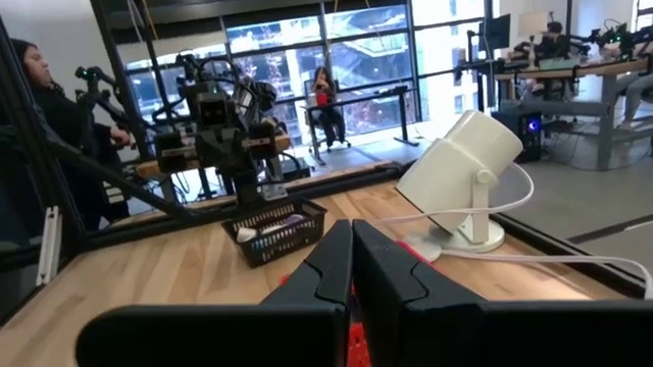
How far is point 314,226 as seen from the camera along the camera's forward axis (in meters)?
0.545

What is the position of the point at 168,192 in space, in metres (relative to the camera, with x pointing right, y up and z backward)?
(-0.801, -0.061, -1.699)

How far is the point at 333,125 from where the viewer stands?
4.249 meters

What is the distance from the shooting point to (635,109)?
290.6 cm

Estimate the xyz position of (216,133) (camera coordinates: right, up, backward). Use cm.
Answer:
(-17.5, 7.7, -53.8)

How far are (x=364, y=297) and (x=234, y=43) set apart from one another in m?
4.384

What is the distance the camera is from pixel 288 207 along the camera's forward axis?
2.065ft

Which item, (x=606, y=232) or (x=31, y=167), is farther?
(x=606, y=232)

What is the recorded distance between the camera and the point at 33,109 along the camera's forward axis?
60.1cm

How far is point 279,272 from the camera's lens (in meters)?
0.483

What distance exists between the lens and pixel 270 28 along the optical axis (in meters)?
4.037

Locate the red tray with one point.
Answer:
[356,325]

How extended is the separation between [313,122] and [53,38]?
2.654m

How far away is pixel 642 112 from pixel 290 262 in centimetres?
400.5

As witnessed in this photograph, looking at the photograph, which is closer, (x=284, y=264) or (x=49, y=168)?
(x=284, y=264)

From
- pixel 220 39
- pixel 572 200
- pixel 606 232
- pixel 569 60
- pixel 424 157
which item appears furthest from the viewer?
pixel 220 39

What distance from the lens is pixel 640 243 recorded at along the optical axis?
1858 millimetres

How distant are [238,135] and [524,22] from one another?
3.871 meters
